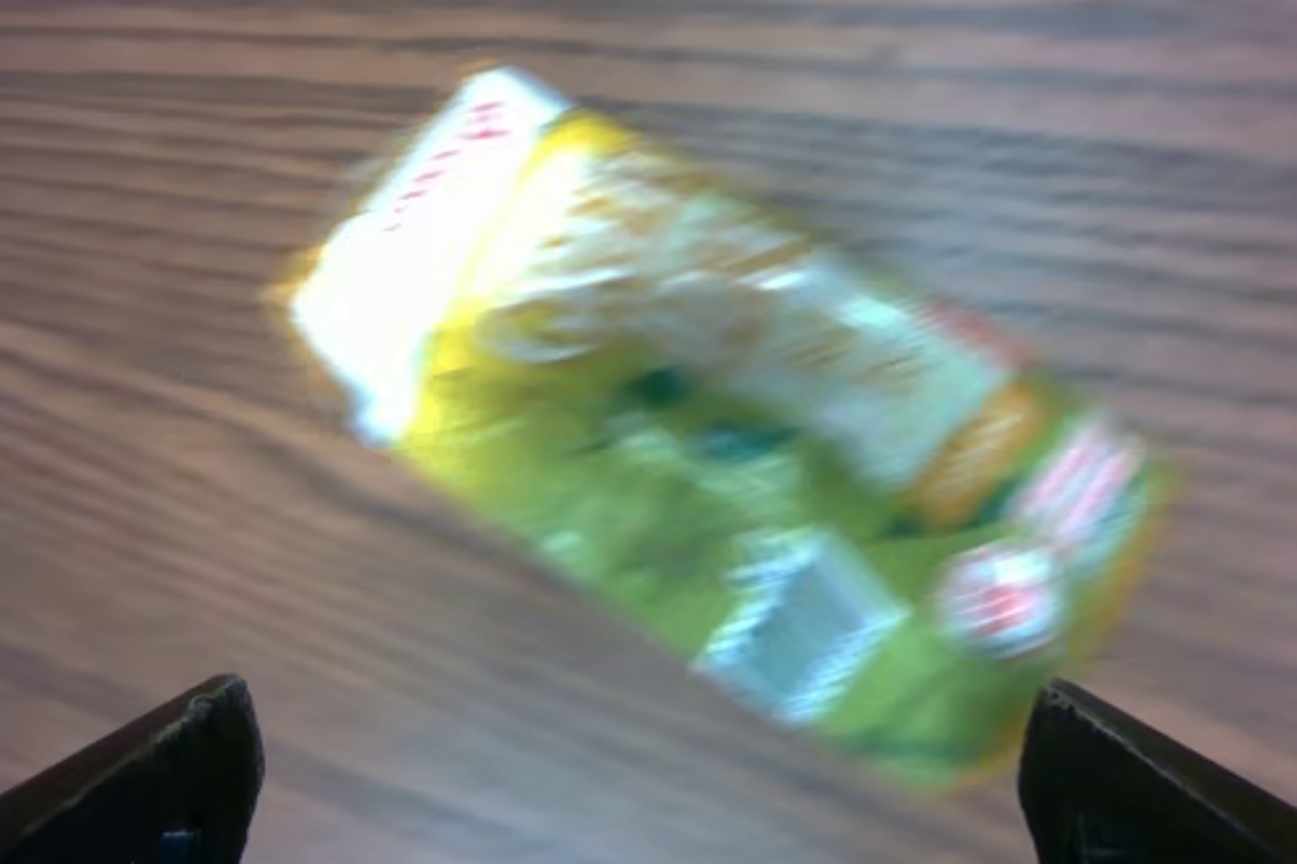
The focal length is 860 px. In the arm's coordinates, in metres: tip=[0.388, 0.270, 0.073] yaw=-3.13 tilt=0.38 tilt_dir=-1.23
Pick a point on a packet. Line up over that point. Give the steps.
Packet: pixel (781, 455)
Going straight down, the gripper lands at: (687, 557)
Offset right in the picture ≈ 0.016 m
Offset up in the picture ≈ 0.027 m
Picture right, in the arm's axes = (cos(yaw), sin(yaw)) = (cos(-3.13), sin(-3.13)) = (-1.000, -0.012)
Picture up, in the arm's axes = (-sin(yaw), cos(yaw)) = (0.012, -1.000)
Move = offset right × picture right + offset up × picture up = 0.016 × (-1.000, -0.012) + 0.027 × (0.012, -1.000) = (-0.016, -0.027) m
Goal = tip + move = (0.388, 0.270) + (-0.016, -0.027) = (0.372, 0.243) m
Distance to move = √((-0.016)² + (-0.027)²) = 0.031 m
Lined up before the move (within 0.02 m)? 0.031 ≥ 0.02, so no
